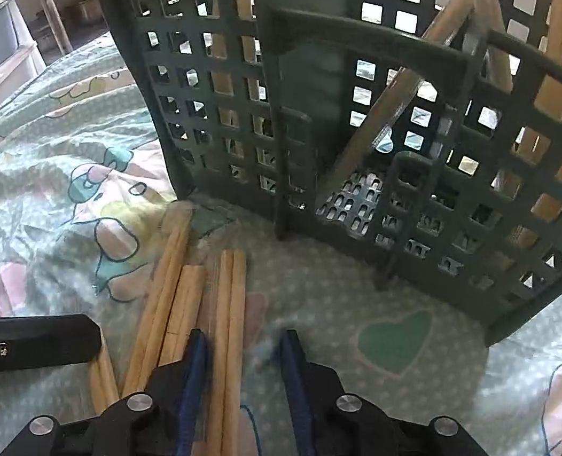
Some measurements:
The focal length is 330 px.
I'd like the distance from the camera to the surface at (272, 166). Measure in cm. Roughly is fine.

The surface at (272, 166) sits about 12 cm away.

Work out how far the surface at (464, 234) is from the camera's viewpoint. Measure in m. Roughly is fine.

That's 0.09 m.

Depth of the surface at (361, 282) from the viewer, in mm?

Its depth is about 132 mm.

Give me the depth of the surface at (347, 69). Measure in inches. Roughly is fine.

Roughly 5 in.

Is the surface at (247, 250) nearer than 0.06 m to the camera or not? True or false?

false

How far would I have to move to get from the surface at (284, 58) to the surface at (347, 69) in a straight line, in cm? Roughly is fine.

6 cm or so.

